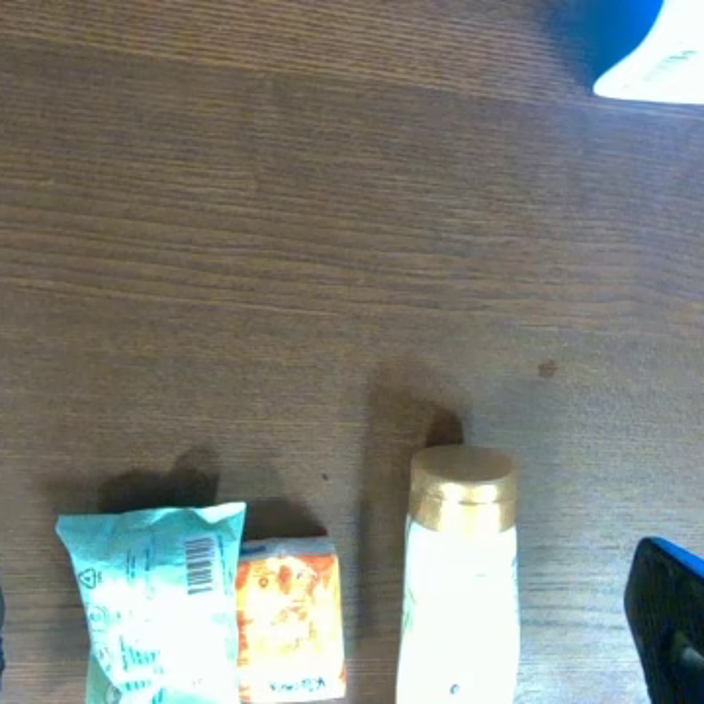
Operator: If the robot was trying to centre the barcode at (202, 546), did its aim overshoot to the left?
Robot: no
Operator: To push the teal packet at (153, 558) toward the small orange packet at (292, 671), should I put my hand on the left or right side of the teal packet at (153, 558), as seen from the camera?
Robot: left
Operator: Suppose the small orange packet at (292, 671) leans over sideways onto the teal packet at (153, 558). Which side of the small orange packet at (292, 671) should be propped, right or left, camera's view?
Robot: left
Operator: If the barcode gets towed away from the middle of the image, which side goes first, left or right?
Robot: left
